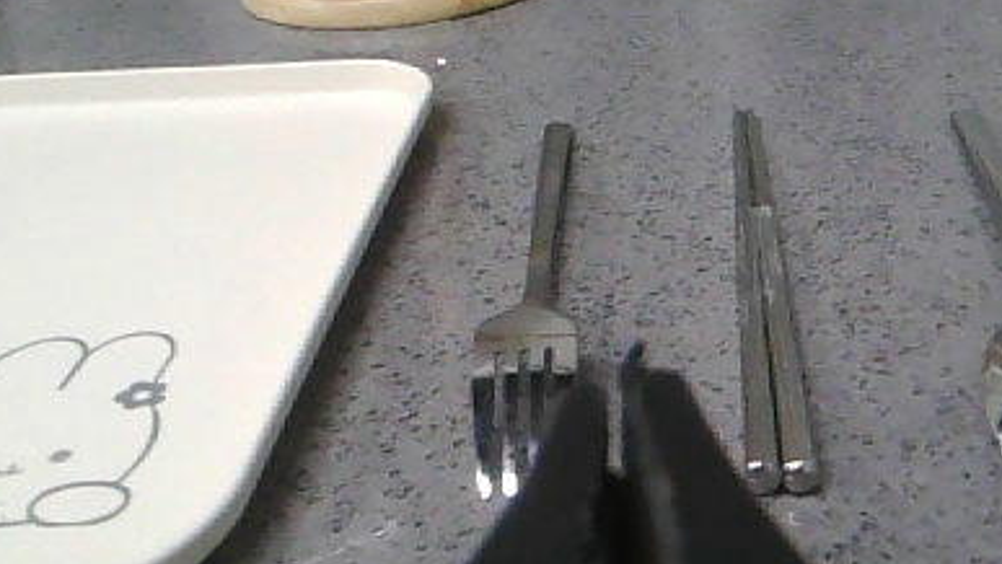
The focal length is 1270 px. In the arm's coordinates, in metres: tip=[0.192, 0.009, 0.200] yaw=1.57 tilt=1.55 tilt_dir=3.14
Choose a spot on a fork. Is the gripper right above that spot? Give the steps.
Fork: pixel (532, 342)
Going straight down, the gripper lands: below the image
Error right in the image ≈ -0.027 m
Error up in the image ≈ 0.149 m
Image right, in the arm's axes = (cos(yaw), sin(yaw)) = (cos(1.57), sin(1.57)) = (0.001, 1.000)
Image up, in the arm's axes = (-sin(yaw), cos(yaw)) = (-1.000, 0.001)
Move = error right × image right + error up × image up = -0.027 × (0.001, 1.000) + 0.149 × (-1.000, 0.001) = (-0.149, -0.027) m
New position = tip + move = (0.192, 0.009) + (-0.149, -0.027) = (0.043, -0.018) m
Length of the move = √((-0.149)² + (-0.027)²) = 0.151 m
Lined up (within 0.02 m)? 0.151 ≥ 0.02, so no
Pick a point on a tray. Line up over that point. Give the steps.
Tray: pixel (66, 283)
Going straight down, the gripper lands: below the image
Error right in the image ≈ -0.159 m
Error up in the image ≈ 0.211 m
Image right, in the arm's axes = (cos(yaw), sin(yaw)) = (cos(1.57), sin(1.57)) = (0.001, 1.000)
Image up, in the arm's axes = (-sin(yaw), cos(yaw)) = (-1.000, 0.001)
Move = error right × image right + error up × image up = -0.159 × (0.001, 1.000) + 0.211 × (-1.000, 0.001) = (-0.211, -0.159) m
New position = tip + move = (0.192, 0.009) + (-0.211, -0.159) = (-0.019, -0.150) m
Length of the move = √((-0.211)² + (-0.159)²) = 0.264 m
Lined up already (within 0.02 m)? 0.264 ≥ 0.02, so no
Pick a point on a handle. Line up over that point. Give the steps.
Handle: pixel (967, 122)
Going straight down, the gripper lands: below the image
Error right in the image ≈ 0.102 m
Error up in the image ≈ 0.277 m
Image right, in the arm's axes = (cos(yaw), sin(yaw)) = (cos(1.57), sin(1.57)) = (0.001, 1.000)
Image up, in the arm's axes = (-sin(yaw), cos(yaw)) = (-1.000, 0.001)
Move = error right × image right + error up × image up = 0.102 × (0.001, 1.000) + 0.277 × (-1.000, 0.001) = (-0.277, 0.102) m
New position = tip + move = (0.192, 0.009) + (-0.277, 0.102) = (-0.085, 0.111) m
Length of the move = √((-0.277)² + 0.102²) = 0.295 m
Lined up already (within 0.02 m)? 0.295 ≥ 0.02, so no
